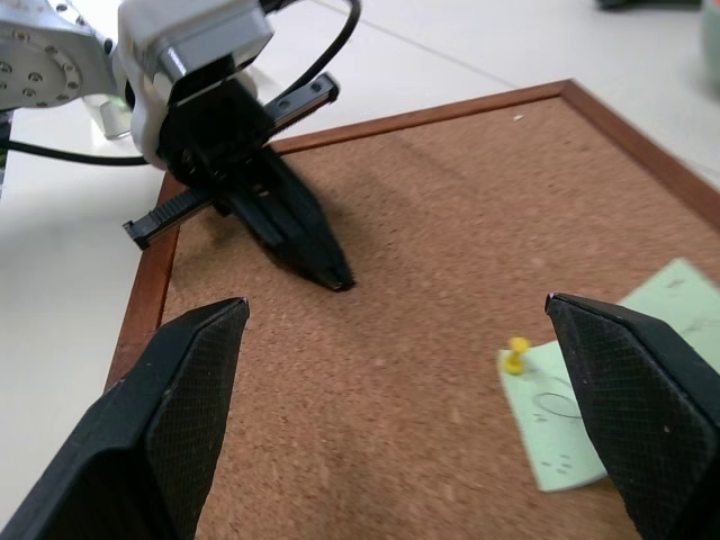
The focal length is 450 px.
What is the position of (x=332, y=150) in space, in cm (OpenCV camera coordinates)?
(-1.5, -8.1, 30.0)

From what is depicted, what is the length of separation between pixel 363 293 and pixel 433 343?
1.65 inches

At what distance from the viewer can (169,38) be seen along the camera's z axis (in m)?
0.140

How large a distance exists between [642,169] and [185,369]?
0.262 meters

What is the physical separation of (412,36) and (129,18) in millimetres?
384

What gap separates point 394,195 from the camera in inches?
10.04

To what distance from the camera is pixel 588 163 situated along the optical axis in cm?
25.1

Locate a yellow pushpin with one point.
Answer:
(515, 353)

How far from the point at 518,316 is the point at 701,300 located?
7.4 centimetres

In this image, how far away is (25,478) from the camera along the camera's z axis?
6.72 inches

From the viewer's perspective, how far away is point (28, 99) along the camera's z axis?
237 mm

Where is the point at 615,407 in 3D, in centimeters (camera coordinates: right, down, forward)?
(4.5, 2.4, 7.7)

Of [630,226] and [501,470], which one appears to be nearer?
[501,470]

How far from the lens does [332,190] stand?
0.873 feet

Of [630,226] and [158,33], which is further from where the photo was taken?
[630,226]

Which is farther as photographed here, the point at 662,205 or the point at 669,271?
the point at 662,205

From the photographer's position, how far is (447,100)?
13.83 inches

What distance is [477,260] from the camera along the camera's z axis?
8.25 inches
